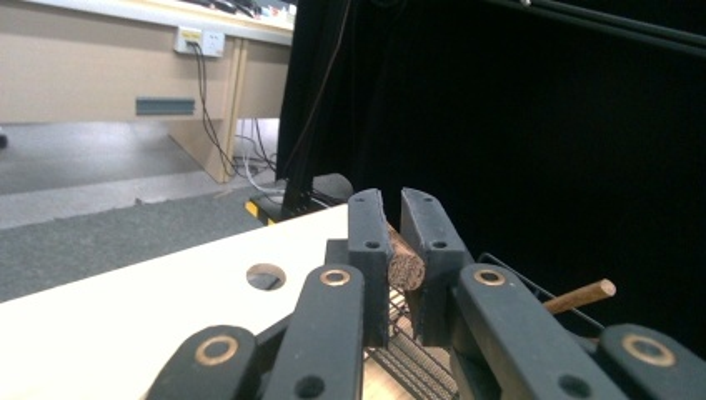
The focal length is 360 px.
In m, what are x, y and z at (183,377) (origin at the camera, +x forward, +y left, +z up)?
(0.050, 0.024, -0.025)

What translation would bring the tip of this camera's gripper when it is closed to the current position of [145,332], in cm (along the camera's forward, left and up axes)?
(22.1, 20.4, -11.6)

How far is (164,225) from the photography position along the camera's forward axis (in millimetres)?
1361

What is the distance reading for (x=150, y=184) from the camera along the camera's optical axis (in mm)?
1563

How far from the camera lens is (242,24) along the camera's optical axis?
55.10 inches

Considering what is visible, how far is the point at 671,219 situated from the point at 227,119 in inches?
61.70

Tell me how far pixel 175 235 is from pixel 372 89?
0.97 metres

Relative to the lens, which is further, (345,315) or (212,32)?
(212,32)

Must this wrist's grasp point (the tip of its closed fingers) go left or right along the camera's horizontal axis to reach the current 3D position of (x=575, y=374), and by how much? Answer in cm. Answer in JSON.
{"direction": "right", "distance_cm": 2.1}

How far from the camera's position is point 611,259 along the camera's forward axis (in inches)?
39.40

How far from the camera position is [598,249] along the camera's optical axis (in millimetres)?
1021

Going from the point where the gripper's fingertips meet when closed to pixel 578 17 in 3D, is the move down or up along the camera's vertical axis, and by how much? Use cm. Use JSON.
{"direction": "up", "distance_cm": 48.7}

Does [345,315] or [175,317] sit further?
[175,317]

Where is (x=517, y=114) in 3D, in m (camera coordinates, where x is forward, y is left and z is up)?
(1.128, -0.511, 0.269)

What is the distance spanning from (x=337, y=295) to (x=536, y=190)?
1199 mm

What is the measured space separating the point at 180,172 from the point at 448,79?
1.27 metres

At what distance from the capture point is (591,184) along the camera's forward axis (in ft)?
3.32

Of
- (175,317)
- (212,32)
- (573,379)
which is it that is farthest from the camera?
(212,32)

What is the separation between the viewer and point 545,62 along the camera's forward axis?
3.424 ft

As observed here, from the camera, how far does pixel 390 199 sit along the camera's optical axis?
61.06 inches

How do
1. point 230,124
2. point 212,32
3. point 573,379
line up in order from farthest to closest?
1. point 230,124
2. point 212,32
3. point 573,379

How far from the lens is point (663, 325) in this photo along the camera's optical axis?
3.084ft

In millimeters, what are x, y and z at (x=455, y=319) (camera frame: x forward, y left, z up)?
(78, -22, -26)

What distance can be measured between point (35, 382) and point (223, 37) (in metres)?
1.34

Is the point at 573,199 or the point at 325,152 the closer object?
the point at 573,199

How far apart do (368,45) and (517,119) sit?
64.5 cm

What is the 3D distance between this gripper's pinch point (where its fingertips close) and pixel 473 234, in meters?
1.26
